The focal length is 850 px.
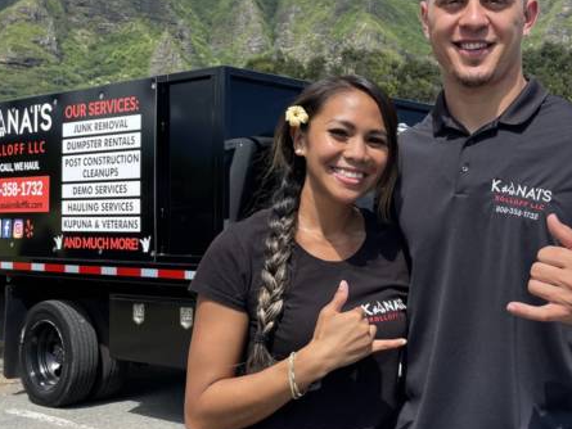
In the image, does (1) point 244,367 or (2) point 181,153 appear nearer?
(1) point 244,367

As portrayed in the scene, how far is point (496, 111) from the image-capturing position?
1.82 meters

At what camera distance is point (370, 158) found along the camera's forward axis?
1.86 meters

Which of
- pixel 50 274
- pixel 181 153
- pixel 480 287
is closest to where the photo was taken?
pixel 480 287

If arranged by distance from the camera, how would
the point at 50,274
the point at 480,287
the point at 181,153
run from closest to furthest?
the point at 480,287
the point at 181,153
the point at 50,274

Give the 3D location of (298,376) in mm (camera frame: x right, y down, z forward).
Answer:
(27, 325, 1711)

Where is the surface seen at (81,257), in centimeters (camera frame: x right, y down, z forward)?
(-157, 34, 691)

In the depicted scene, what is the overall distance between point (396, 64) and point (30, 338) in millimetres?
56183

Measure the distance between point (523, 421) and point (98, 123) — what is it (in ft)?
18.1

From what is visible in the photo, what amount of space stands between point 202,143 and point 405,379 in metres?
4.21

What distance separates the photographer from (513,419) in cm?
163

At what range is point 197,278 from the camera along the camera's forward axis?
1.82 metres

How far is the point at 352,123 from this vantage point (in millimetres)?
1871

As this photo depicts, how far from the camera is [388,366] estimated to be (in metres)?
1.82

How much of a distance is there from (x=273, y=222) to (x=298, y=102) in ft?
0.98

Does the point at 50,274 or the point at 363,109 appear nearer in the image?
the point at 363,109

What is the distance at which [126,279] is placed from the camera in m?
6.46

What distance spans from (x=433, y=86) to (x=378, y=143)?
5247cm

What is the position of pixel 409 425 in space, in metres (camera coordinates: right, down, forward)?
(0.26, 0.45, 1.77)

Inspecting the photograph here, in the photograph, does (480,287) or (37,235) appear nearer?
(480,287)

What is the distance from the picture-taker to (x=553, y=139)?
171 centimetres

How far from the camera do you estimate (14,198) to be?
7.61 metres

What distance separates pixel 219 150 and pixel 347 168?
155 inches
